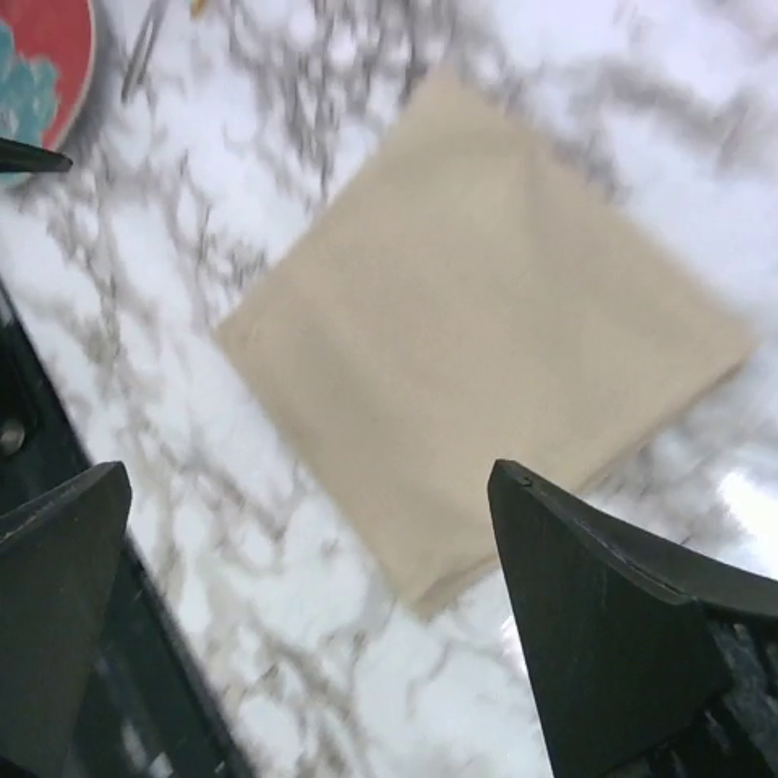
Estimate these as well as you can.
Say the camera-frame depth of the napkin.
390 mm
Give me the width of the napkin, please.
244 mm
